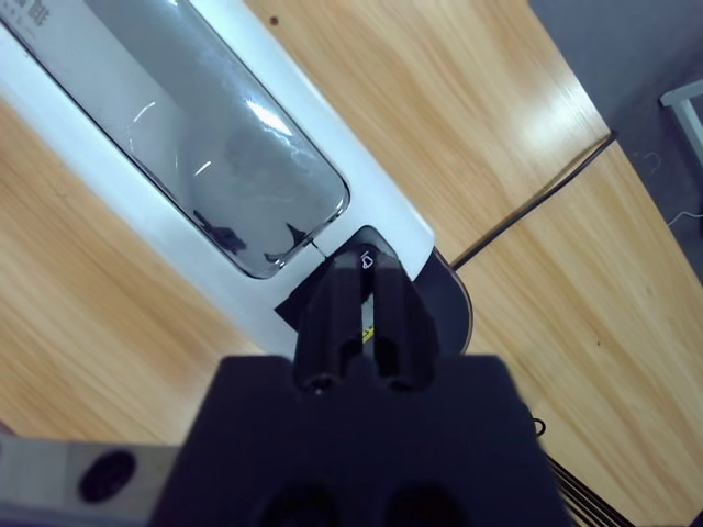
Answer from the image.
Along the camera's viewing axis, point column 601, row 423 is 16.8 in out.
In this photo, of point column 343, row 78 and point column 656, row 466, the one closer to the camera is point column 343, row 78.
The distance from the camera to point column 561, row 19 is 45.8 in.
Of the two, point column 449, row 257 and point column 118, row 92, the one nearest the camera is point column 118, row 92.
The range from the camera to point column 91, row 169 is 4.4 in.
